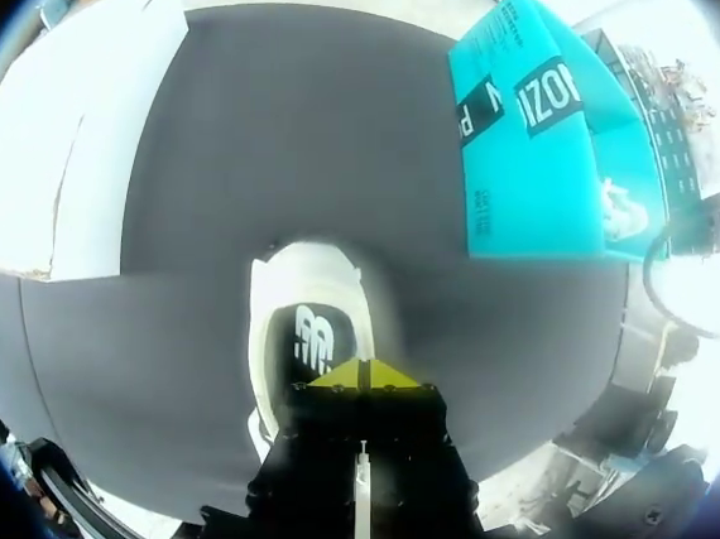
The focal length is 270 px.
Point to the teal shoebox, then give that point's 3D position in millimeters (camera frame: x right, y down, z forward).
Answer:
[541,133], at (144, -107, 155)

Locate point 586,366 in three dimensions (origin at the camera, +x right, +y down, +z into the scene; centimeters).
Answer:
(48.0, 21.5, 38.6)

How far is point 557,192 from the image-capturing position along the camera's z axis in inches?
5.95

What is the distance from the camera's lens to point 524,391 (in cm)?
32.0

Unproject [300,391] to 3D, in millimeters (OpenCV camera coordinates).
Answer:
(-19, 39, 78)

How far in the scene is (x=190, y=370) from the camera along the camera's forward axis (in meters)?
0.199

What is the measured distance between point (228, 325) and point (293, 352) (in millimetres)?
71

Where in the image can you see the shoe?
[277, 287]

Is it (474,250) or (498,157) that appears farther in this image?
(474,250)

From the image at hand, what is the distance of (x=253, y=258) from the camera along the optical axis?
0.702 feet

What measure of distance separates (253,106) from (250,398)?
27.5 cm

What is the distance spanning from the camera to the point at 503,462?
327 millimetres

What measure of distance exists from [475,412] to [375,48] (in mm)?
471

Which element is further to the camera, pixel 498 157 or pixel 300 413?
pixel 498 157

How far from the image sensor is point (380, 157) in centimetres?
24.1

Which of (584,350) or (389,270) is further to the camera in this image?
(584,350)

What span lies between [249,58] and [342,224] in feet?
0.689

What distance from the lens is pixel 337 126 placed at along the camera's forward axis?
8.98 inches

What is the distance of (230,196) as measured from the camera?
0.206m
